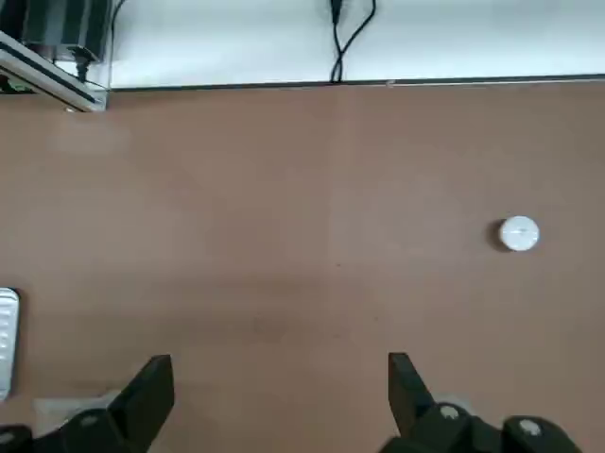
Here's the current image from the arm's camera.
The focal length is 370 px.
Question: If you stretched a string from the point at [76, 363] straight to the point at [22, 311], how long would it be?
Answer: About 14.0 centimetres.

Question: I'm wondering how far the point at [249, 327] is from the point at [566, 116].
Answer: About 60.8 centimetres.

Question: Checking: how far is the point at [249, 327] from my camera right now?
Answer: About 60.7 centimetres.

